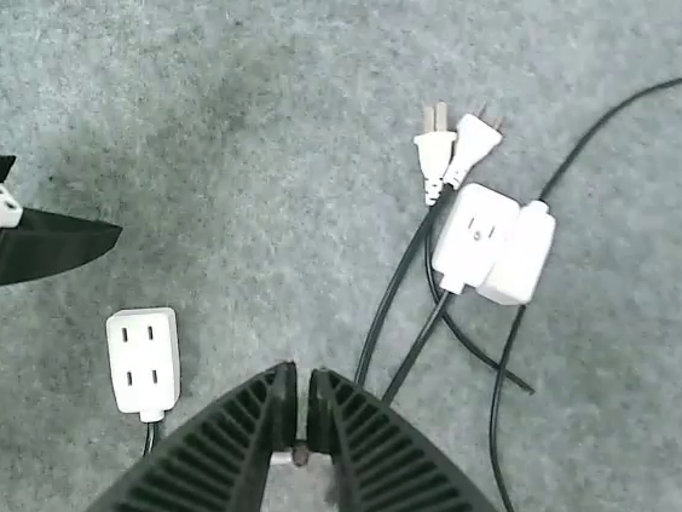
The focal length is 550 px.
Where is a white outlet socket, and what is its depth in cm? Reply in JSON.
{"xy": [144, 358], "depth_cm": 28.0}
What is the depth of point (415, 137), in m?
0.308
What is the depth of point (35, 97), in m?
0.292
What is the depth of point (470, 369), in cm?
31.0
